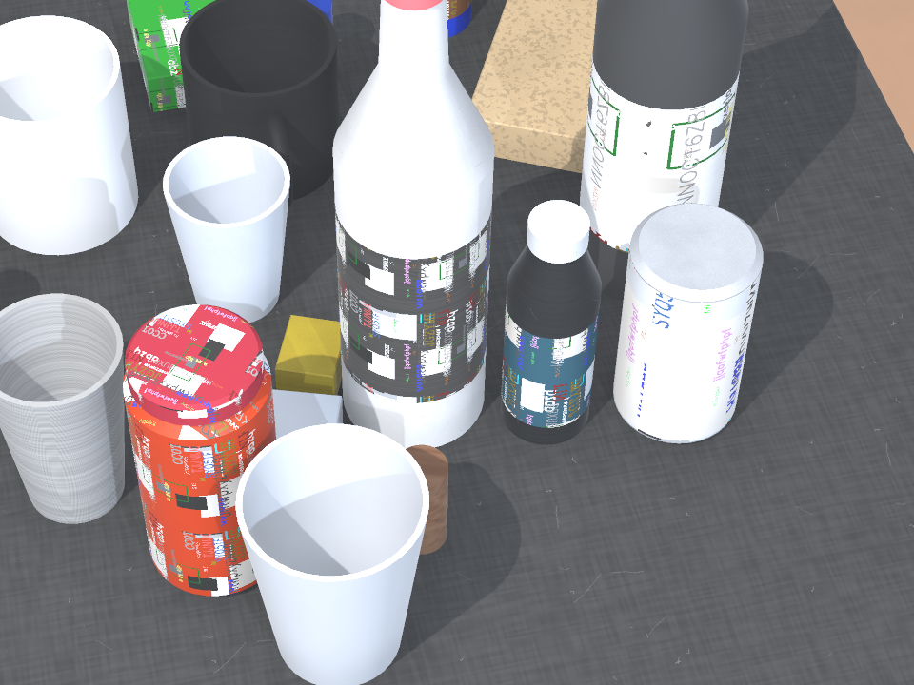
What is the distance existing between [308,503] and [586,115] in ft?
1.115

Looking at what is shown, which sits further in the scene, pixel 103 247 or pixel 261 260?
pixel 103 247

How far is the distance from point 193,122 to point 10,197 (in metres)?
0.112

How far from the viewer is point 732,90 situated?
1087mm

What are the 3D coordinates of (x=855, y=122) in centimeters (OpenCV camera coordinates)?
(24.0, -13.3, 128.2)

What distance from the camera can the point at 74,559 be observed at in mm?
1071

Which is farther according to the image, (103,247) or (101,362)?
(103,247)

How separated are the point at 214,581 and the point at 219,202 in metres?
0.230

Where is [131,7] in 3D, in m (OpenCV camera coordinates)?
(-0.198, -0.204, 1.296)

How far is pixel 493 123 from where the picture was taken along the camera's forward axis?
1.236 m

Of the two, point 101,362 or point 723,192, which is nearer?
point 101,362

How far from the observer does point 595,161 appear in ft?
3.698

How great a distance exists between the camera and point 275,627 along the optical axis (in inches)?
39.47

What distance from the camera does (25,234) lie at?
1193 millimetres

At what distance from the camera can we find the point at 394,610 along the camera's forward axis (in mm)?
983

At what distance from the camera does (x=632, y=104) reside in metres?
1.075

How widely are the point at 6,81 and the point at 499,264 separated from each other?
29.6 centimetres
